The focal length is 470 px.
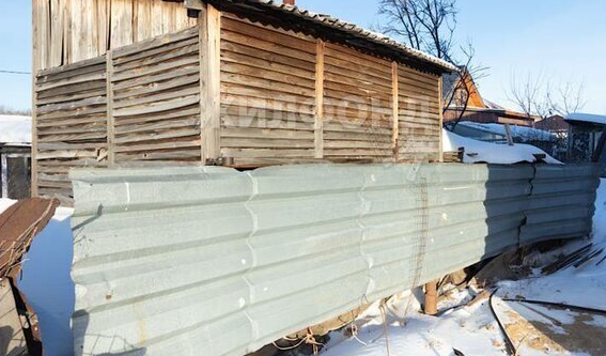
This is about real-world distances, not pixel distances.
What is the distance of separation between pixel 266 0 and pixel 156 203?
13.4 feet

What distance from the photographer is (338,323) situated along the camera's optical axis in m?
4.79

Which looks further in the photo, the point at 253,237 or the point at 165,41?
the point at 165,41

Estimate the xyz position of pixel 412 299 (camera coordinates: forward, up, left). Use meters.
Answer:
(6.01, -1.56, -1.41)

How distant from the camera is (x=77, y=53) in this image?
26.1ft

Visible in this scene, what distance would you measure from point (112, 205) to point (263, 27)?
16.0 ft

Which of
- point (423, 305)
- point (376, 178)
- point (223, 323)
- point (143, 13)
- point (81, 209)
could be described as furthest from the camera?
point (143, 13)

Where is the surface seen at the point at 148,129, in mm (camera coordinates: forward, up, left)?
(7061, 717, 2281)

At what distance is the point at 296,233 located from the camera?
11.8ft

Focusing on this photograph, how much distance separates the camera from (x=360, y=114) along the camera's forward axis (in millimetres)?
8606

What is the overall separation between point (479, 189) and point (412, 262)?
1710 millimetres

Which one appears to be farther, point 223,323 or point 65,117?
point 65,117

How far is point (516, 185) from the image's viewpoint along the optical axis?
6843 millimetres

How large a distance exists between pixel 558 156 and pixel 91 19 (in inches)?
665

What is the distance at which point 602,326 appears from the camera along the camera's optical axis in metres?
5.22

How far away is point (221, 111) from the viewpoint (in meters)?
6.28

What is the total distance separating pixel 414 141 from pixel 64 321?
8.01 metres

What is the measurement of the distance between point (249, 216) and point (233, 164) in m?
3.23

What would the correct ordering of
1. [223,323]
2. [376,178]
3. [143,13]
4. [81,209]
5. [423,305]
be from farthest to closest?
[143,13] > [423,305] > [376,178] > [223,323] > [81,209]

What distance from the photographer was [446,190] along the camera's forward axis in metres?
5.41

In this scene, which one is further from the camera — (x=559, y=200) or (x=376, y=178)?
(x=559, y=200)

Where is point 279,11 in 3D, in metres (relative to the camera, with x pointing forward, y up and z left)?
(6.57, 2.32, 0.31)

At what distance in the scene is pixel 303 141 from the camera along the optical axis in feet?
24.5
